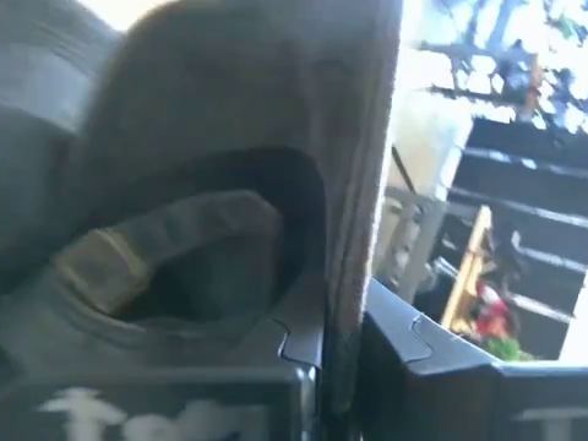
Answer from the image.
1. 0.13ft — is point (380, 140) closer than that to the camera? Return a boolean.
False
2. Tell me how far into the scene point (584, 263) sits, measured from the camera. Report lengths in feet. Round it.
12
3. From this vantage point, how far off is point (539, 168), in feet? Round it.
13
4. Depth reading at point (583, 142), in feet? Round it.
13
5. Compute the depth of point (531, 234) in camera coordinates. Report lengths in feet. Round it.
13
6. Which of the two, point (336, 348) or point (490, 67), is further from the camera?
point (490, 67)
